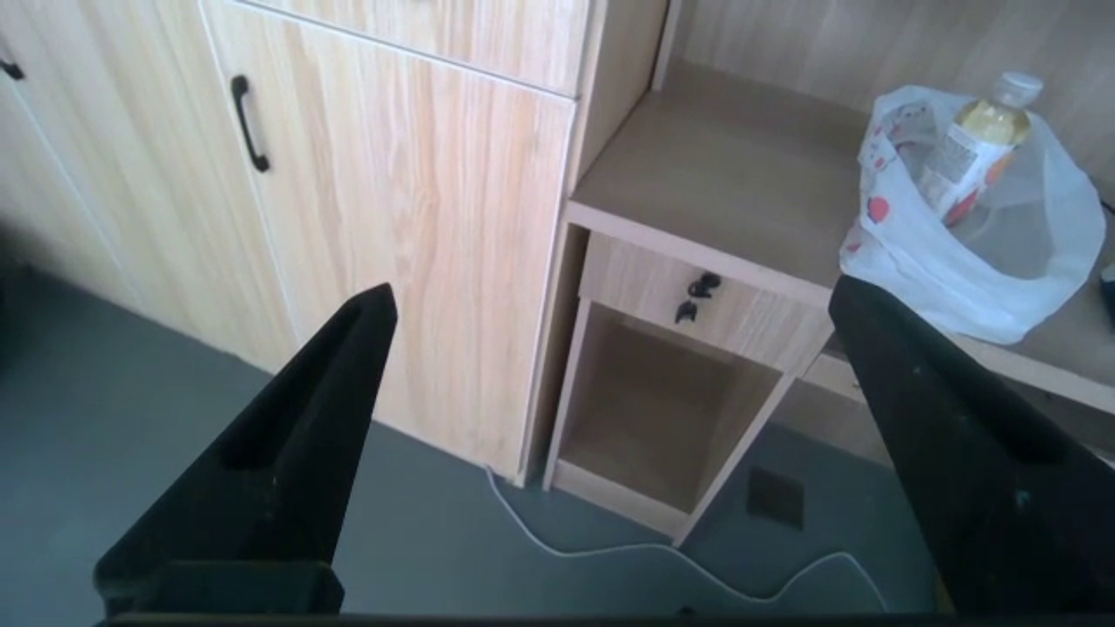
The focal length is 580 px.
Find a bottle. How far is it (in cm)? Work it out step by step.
Pixel: (988, 129)
Edge pixels: (952, 124), (1008, 163)
Apparent size = sqrt((1008 - 952)^2 + (163 - 124)^2) = 68 px
True size ≈ 6.6 cm
Distance from the camera = focal length * true size / apparent size = 580 * 6.6 / 68 = 56.3 cm
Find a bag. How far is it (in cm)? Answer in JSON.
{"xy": [985, 276], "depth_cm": 48.6}
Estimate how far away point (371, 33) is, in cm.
55.1
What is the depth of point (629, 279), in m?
0.646
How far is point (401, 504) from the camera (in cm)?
101.0
